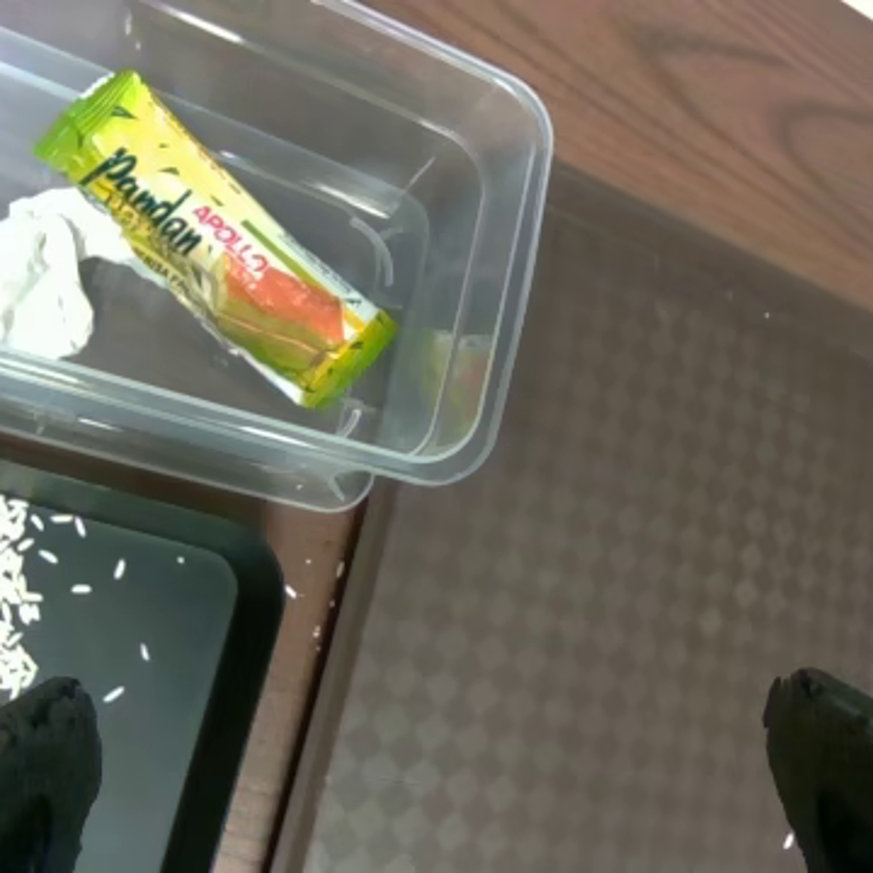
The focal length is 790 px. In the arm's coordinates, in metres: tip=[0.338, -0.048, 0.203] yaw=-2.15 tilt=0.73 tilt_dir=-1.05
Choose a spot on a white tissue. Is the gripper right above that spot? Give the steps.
White tissue: at (3, 294)
Going straight down, the gripper lands at: (206, 624)
Gap right in the picture: about -0.072 m
Gap up in the picture: about 0.103 m
Picture right, in the arm's axes = (cos(yaw), sin(yaw)) = (cos(-2.15), sin(-2.15)) = (-0.547, -0.837)
Picture up, in the arm's axes = (-sin(yaw), cos(yaw)) = (0.837, -0.547)
Move = gap right * picture right + gap up * picture up = -0.072 * (-0.547, -0.837) + 0.103 * (0.837, -0.547) = (0.126, 0.004) m
Goal = tip + move = (0.338, -0.048) + (0.126, 0.004) = (0.464, -0.044) m
Distance to move = sqrt(0.126^2 + 0.004^2) = 0.126 m
Lined up (within 0.02 m)? 0.126 >= 0.02, so no
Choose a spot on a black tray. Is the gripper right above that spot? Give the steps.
Black tray: at (197, 607)
Going straight down, the gripper lands at: (206, 624)
Gap right in the picture: about -0.004 m
Gap up in the picture: about 0.006 m
Picture right, in the arm's axes = (cos(yaw), sin(yaw)) = (cos(-2.15), sin(-2.15)) = (-0.547, -0.837)
Picture up, in the arm's axes = (-sin(yaw), cos(yaw)) = (0.837, -0.547)
Move = gap right * picture right + gap up * picture up = -0.004 * (-0.547, -0.837) + 0.006 * (0.837, -0.547) = (0.007, 0.000) m
Goal = tip + move = (0.338, -0.048) + (0.007, 0.000) = (0.345, -0.048) m
Distance to move = sqrt(0.007^2 + 0.000^2) = 0.007 m
Lined up (within 0.02 m)? 0.007 < 0.02, so yes
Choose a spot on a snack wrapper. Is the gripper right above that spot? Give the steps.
Snack wrapper: at (267, 299)
Going straight down, the gripper lands at: (206, 624)
Gap right in the picture: about 0.014 m
Gap up in the picture: about 0.120 m
Picture right, in the arm's axes = (cos(yaw), sin(yaw)) = (cos(-2.15), sin(-2.15)) = (-0.547, -0.837)
Picture up, in the arm's axes = (-sin(yaw), cos(yaw)) = (0.837, -0.547)
Move = gap right * picture right + gap up * picture up = 0.014 * (-0.547, -0.837) + 0.120 * (0.837, -0.547) = (0.093, -0.077) m
Goal = tip + move = (0.338, -0.048) + (0.093, -0.077) = (0.431, -0.125) m
Distance to move = sqrt(0.093^2 + (-0.077)^2) = 0.121 m
Lined up (within 0.02 m)? 0.121 >= 0.02, so no
